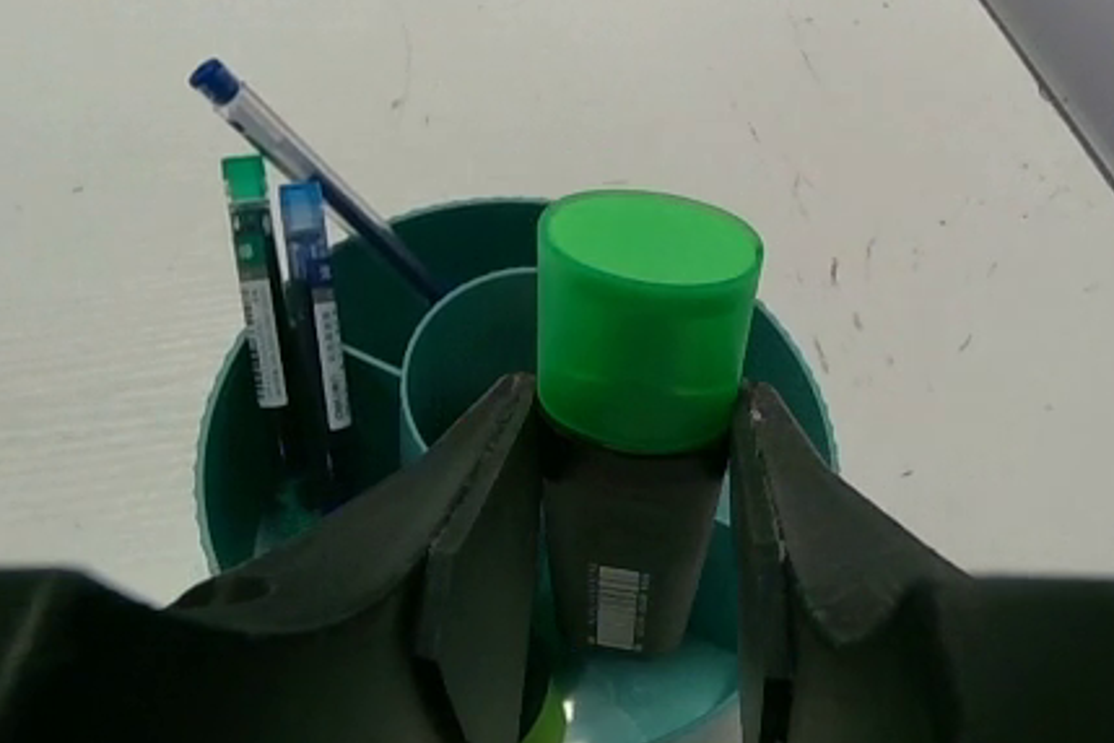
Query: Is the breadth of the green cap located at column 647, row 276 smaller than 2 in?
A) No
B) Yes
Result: B
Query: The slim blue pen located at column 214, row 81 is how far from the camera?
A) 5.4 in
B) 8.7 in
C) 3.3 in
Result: B
